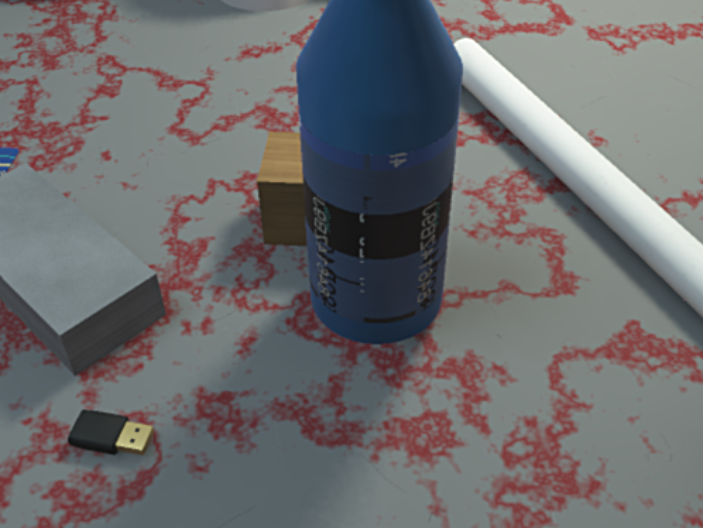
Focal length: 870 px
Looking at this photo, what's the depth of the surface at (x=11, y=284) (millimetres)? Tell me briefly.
Around 396 millimetres.
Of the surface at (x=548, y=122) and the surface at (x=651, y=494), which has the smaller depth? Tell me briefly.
Closer: the surface at (x=651, y=494)
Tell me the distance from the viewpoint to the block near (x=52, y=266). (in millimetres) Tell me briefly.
Roughly 404 millimetres from the viewpoint.
